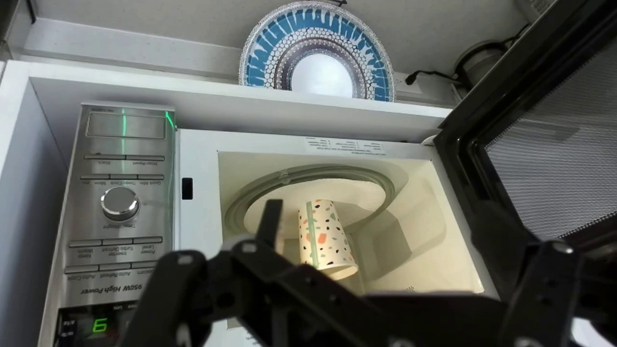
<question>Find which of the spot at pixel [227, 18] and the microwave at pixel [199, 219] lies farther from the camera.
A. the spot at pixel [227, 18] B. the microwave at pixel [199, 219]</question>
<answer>A</answer>
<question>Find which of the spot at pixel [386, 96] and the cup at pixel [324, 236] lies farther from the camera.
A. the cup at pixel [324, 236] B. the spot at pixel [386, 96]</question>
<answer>B</answer>
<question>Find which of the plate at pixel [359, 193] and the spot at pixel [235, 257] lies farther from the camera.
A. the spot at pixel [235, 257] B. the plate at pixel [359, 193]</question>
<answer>B</answer>
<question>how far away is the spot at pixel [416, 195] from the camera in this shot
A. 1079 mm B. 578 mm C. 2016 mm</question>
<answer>B</answer>
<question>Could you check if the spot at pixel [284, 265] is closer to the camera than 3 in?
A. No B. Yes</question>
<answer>A</answer>
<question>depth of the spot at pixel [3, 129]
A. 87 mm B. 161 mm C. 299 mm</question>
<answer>C</answer>
